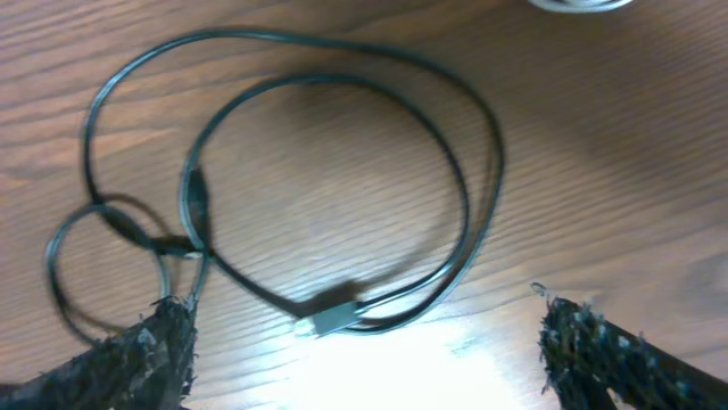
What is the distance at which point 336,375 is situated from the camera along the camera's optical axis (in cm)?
22.5

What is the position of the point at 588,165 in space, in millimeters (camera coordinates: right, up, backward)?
(137, 23, -221)

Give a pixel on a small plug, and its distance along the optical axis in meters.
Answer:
(330,319), 0.209 meters

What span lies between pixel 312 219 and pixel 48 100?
0.590 feet

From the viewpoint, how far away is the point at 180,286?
8.89 inches

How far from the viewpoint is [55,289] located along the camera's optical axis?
22.7 centimetres

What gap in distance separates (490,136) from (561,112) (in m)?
0.045

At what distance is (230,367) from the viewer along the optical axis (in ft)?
0.741

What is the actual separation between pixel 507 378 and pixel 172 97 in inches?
10.52

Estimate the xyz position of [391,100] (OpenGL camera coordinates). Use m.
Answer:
(0.019, 0.062, -0.223)

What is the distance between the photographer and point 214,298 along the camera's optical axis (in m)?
0.226

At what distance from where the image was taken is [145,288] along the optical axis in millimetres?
226

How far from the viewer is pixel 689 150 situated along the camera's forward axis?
0.220 m

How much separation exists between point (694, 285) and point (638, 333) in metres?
0.044

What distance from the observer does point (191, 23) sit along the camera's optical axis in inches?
8.84
